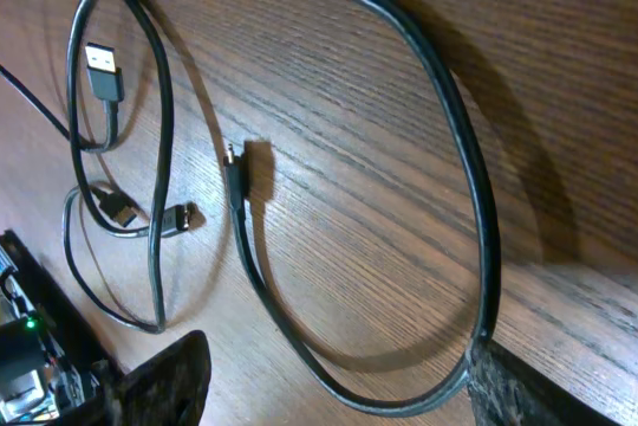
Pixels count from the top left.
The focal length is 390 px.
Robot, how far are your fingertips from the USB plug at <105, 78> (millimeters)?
~211 mm.
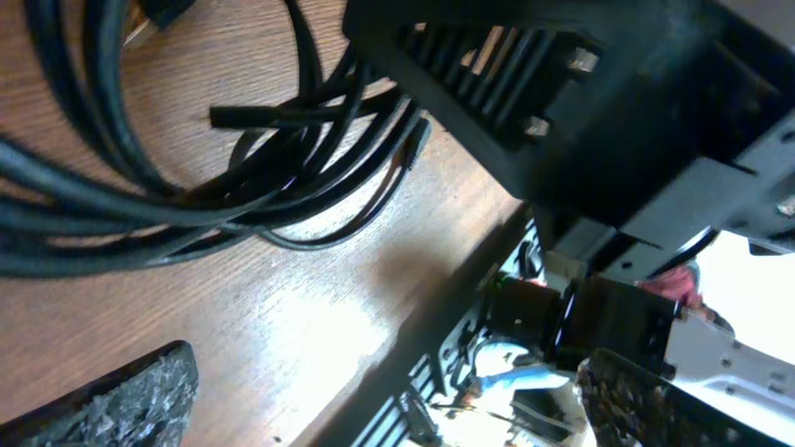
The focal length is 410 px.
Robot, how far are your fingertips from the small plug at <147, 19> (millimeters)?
~159 mm.
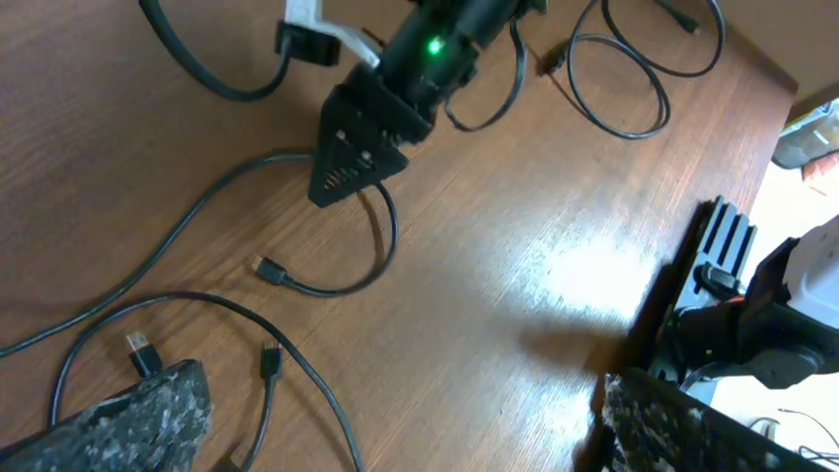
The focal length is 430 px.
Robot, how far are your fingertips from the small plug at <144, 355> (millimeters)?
~279 mm.
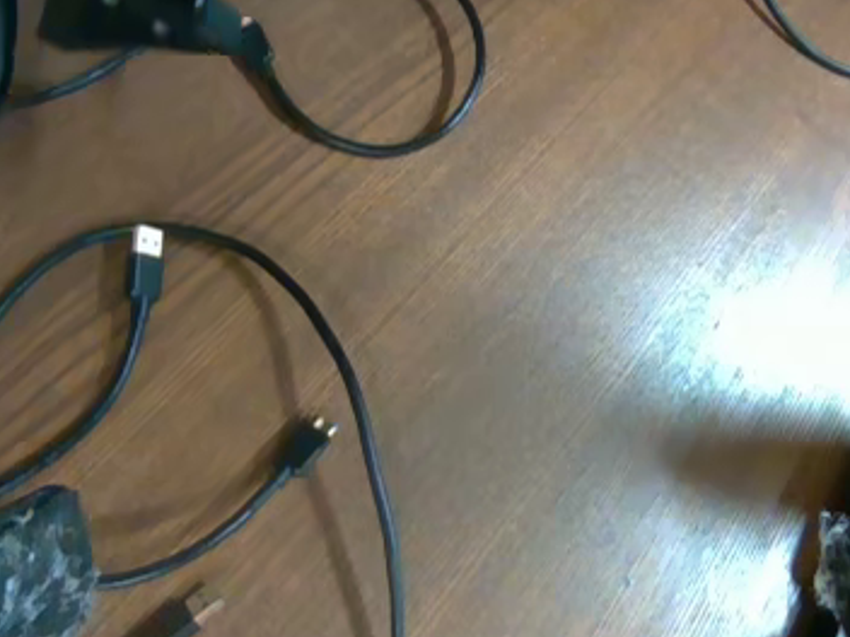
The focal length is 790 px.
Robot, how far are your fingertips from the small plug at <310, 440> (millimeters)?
~258 mm.
